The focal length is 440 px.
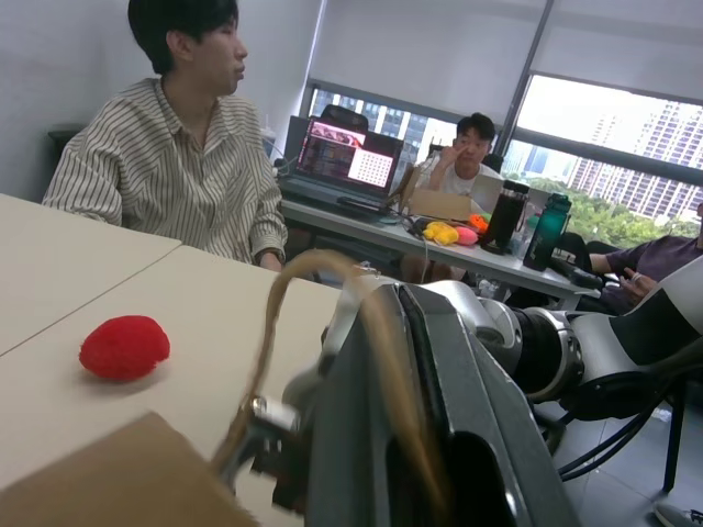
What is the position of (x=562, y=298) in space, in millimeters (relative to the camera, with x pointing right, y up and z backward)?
(565, -80, -1133)

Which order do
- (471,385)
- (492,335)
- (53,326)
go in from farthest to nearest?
(53,326)
(492,335)
(471,385)

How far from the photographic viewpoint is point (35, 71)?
0.856 metres

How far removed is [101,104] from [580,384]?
3.917ft

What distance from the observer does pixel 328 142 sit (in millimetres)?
1474

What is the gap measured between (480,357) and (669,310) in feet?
1.012

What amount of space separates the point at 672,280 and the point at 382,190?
3.890 feet

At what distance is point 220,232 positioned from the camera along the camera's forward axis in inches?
44.23

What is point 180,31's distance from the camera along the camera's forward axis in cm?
84.8

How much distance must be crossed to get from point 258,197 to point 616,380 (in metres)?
0.994

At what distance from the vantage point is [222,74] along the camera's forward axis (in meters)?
0.915

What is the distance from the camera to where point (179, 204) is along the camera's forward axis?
1039mm

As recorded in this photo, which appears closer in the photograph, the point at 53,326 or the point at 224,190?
the point at 53,326

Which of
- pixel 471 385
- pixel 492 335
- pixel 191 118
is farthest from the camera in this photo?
pixel 191 118

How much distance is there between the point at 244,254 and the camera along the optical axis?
45.84 inches

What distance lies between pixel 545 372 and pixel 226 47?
87.7cm

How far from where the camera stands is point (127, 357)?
1.117 feet

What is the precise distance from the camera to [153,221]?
1040 millimetres

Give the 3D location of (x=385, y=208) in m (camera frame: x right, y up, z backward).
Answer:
(0.116, 0.186, -1.359)

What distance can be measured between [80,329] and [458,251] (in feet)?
3.169

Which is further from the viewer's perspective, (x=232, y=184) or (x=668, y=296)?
(x=232, y=184)

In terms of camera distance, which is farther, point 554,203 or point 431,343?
point 554,203

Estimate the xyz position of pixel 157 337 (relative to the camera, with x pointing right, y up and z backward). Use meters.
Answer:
(-0.160, -0.059, -0.366)
